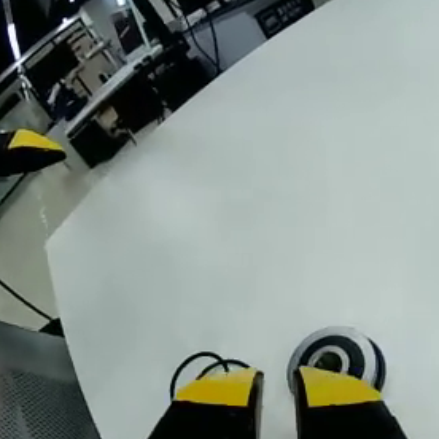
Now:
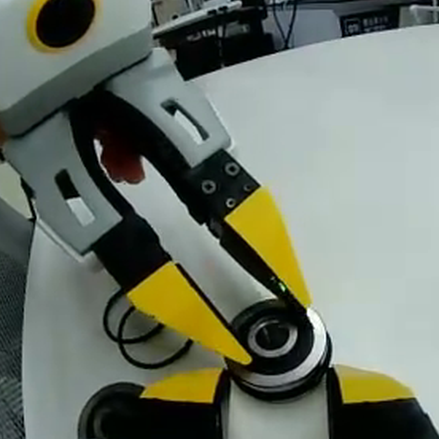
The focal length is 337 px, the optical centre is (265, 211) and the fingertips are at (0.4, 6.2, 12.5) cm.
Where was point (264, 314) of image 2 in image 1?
[316, 347]
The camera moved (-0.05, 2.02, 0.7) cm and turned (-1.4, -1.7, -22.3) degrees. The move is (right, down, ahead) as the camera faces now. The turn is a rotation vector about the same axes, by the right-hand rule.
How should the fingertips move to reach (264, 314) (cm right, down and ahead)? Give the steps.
Match in image 1: (316, 347)
Lens distortion: too large to triangulate
Estimated depth ≈ 13.1 cm
Right of the camera = (x − centre x) × depth ÷ focal length = (264 − 265) × 13.1 ÷ 337 = 0.0 cm
Down from the camera = (y − centre y) × depth ÷ focal length = (314 − 211) × 13.1 ÷ 337 = 4.0 cm
From the fingertips = (right, down, depth) − fingertips = (0.0, 4.0, 13.1) − (0.4, 6.2, 12.5) = (-0.4, -2.2, 0.6) cm
Between the fingers? no
